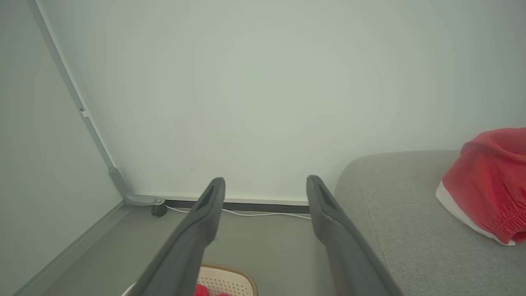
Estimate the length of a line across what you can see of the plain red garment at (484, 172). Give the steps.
Physical size ~ 12.7 cm
Edge pixels: (484, 132), (484, 229)
Size in the image = 229 - 132 = 97 px
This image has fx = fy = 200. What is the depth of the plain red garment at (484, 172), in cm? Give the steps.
Distance = focal length * physical size / size in the image = 200 * 12.7 / 97 = 26.2 cm
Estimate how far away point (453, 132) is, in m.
0.60
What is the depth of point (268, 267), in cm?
66.3
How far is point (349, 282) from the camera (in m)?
0.06
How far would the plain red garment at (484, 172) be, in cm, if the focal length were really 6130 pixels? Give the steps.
Distance = focal length * physical size / size in the image = 6130 * 12.7 / 97 = 802.6 cm
